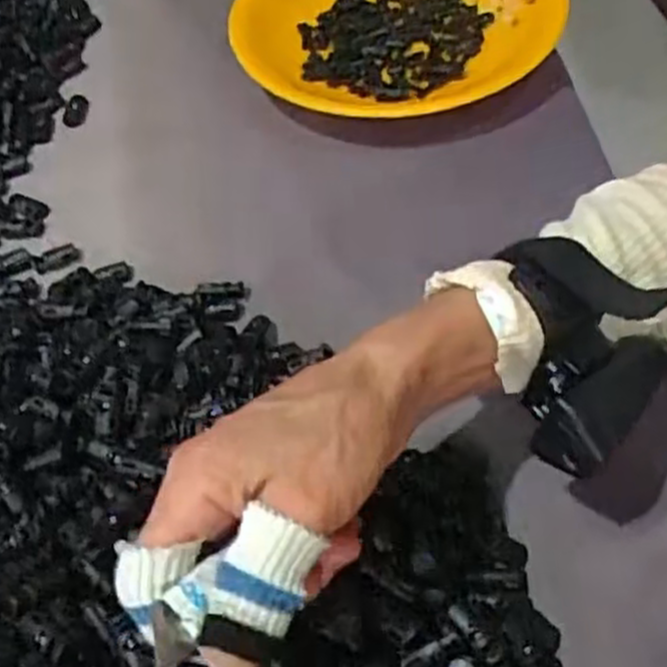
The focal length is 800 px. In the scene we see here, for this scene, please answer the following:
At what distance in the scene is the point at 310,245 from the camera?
55.8 cm

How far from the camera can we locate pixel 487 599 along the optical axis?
0.36 meters

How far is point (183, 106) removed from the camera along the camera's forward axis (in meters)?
0.59

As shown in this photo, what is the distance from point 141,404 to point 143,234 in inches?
6.14

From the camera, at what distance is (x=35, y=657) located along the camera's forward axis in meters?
0.35

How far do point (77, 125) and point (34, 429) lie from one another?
10.70 inches

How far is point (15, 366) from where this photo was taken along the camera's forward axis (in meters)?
0.44

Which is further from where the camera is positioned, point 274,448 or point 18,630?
point 18,630

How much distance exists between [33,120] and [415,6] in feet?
1.01

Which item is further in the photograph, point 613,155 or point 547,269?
point 613,155

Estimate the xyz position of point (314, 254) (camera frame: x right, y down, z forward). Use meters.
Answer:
(-0.013, -0.055, 0.559)

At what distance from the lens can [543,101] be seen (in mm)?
553

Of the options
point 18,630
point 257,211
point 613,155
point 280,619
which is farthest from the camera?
point 613,155

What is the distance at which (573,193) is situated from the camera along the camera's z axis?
60.2 cm

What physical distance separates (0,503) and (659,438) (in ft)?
1.04

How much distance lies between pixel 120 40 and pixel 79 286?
0.914 feet

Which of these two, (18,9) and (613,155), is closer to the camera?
(18,9)

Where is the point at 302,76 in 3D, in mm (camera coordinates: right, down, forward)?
(-23, -193, 591)

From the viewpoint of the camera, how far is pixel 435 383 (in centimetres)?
29.7

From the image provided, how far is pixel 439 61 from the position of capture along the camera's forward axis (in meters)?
0.58

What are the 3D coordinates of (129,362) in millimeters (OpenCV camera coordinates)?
(-107, 14, 434)

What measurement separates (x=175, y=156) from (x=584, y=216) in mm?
327

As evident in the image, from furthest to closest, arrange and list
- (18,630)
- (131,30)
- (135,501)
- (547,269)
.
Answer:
(131,30) → (135,501) → (18,630) → (547,269)
